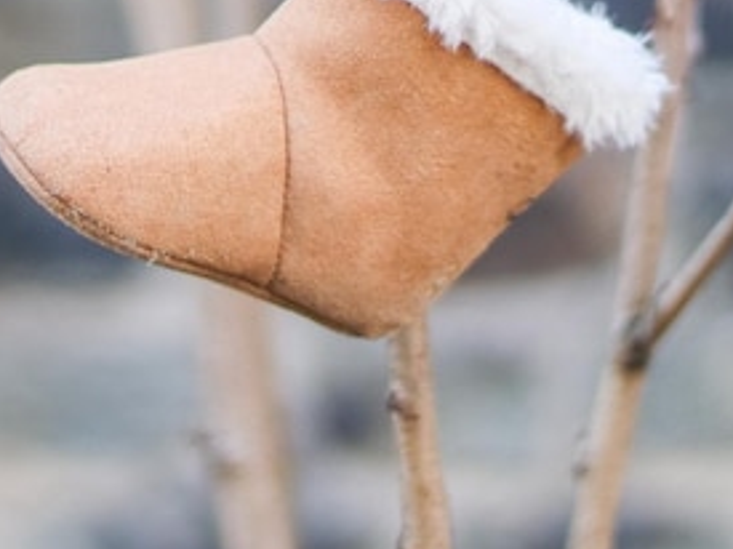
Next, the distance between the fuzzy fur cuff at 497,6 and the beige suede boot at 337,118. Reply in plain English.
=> My estimate is 3.7cm.
